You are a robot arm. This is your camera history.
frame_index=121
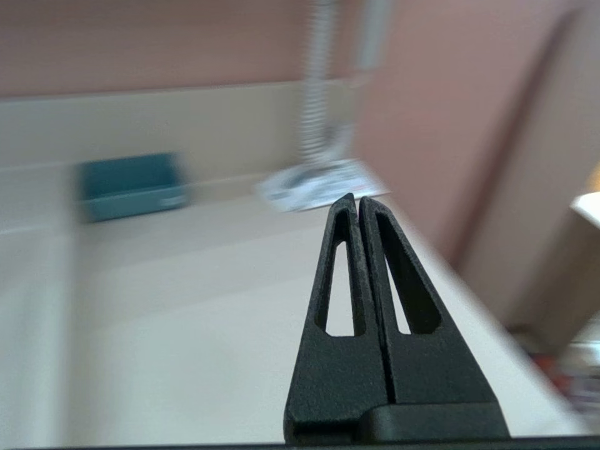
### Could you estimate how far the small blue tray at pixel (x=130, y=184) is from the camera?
about 531 mm

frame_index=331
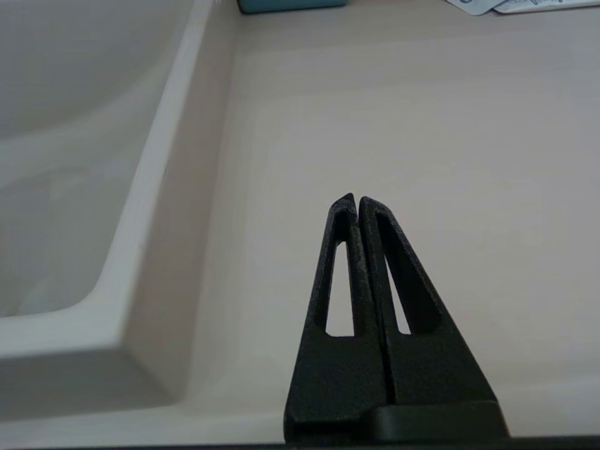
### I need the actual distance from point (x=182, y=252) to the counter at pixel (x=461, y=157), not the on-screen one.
about 190 mm

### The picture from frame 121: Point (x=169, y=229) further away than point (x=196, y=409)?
yes

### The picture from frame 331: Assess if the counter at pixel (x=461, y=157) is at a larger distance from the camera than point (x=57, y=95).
no

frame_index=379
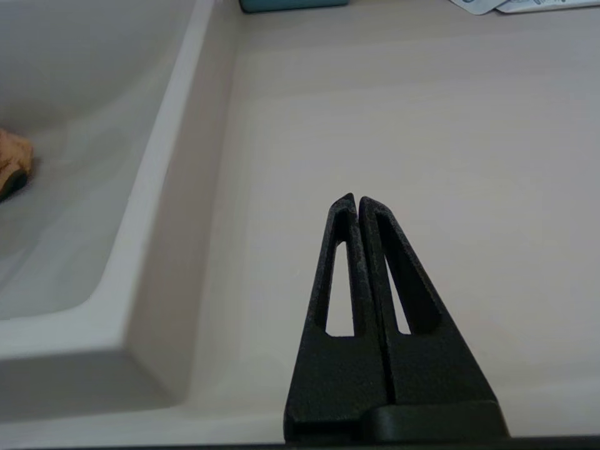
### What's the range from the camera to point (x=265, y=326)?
about 209 mm

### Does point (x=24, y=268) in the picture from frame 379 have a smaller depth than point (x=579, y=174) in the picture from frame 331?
no

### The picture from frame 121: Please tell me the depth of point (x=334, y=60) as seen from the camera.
about 542 mm

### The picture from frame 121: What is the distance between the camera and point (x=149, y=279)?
about 446 mm

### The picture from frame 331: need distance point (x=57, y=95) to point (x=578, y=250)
about 458 mm

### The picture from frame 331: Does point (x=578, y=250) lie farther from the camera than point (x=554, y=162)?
no

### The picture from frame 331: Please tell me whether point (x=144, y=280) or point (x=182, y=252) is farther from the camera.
point (x=182, y=252)

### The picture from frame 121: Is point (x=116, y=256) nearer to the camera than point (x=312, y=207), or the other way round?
point (x=116, y=256)

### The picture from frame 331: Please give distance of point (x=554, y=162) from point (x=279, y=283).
about 198 mm

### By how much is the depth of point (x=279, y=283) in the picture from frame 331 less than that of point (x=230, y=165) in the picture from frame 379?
67 mm

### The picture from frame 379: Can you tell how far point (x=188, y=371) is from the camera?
about 197 mm

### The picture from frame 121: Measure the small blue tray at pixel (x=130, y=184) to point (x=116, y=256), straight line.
about 107 mm

